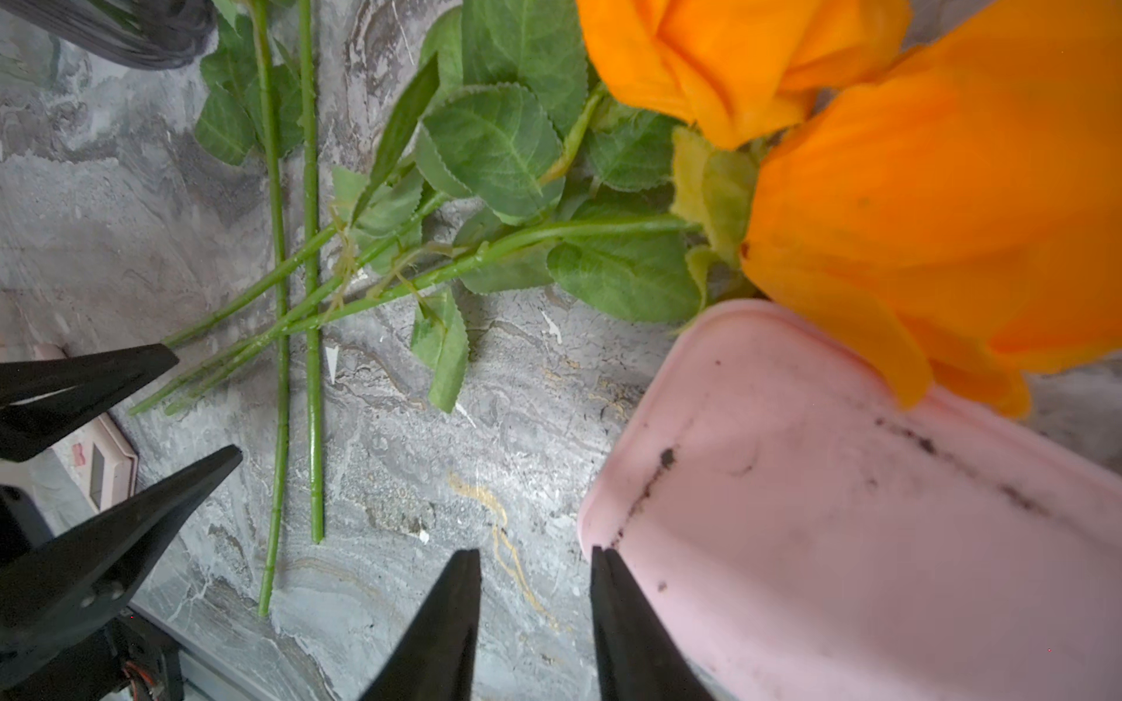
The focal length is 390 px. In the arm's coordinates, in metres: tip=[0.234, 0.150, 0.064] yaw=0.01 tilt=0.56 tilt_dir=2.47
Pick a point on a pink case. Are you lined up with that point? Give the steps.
Pink case: at (862, 551)
Where the gripper would land: (582, 511)
Gap right in the picture ≈ 0.068 m
Gap up in the picture ≈ 0.007 m (as if seen from straight overhead; perspective puts the point's pixel below the landing spot)
Picture right, in the arm's axes = (cos(yaw), sin(yaw)) = (cos(0.01), sin(0.01)) = (1.000, 0.010)
Picture up, in the arm's axes = (-sin(yaw), cos(yaw)) = (-0.010, 1.000)
Move = gap right · picture right + gap up · picture up = 0.068 · (1.000, 0.010) + 0.007 · (-0.010, 1.000) = (0.068, 0.008) m
Goal = tip + move = (0.234, 0.150) + (0.068, 0.008) = (0.302, 0.158) m
Distance to move = √(0.068² + 0.008²) = 0.068 m
Lined up (within 0.02 m)? 0.068 ≥ 0.02, so no
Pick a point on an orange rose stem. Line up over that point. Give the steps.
Orange rose stem: at (570, 147)
Where the gripper would land: (582, 511)
Gap right in the picture ≈ -0.005 m
Gap up in the picture ≈ 0.099 m
Picture right, in the arm's axes = (cos(yaw), sin(yaw)) = (cos(0.01), sin(0.01)) = (1.000, 0.010)
Picture up, in the arm's axes = (-sin(yaw), cos(yaw)) = (-0.010, 1.000)
Move = gap right · picture right + gap up · picture up = -0.005 · (1.000, 0.010) + 0.099 · (-0.010, 1.000) = (-0.006, 0.099) m
Goal = tip + move = (0.234, 0.150) + (-0.006, 0.099) = (0.228, 0.249) m
Distance to move = √((-0.006)² + 0.099²) = 0.099 m
Lined up to begin with (within 0.02 m)? 0.099 ≥ 0.02, so no
